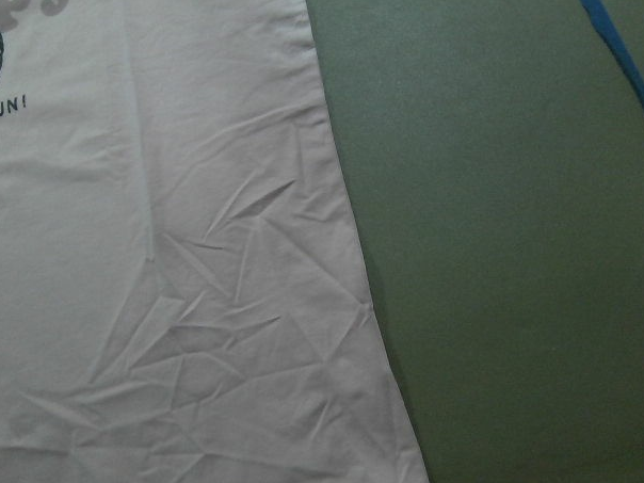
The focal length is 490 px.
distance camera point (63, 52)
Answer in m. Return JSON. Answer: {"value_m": 0.318}
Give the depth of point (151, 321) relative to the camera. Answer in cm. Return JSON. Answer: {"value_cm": 26.8}
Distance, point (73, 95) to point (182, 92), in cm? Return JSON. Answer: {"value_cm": 7.4}
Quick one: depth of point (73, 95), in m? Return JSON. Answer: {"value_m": 0.309}
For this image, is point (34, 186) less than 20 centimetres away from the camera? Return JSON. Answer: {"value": false}
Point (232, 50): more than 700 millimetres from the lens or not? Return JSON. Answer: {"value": false}
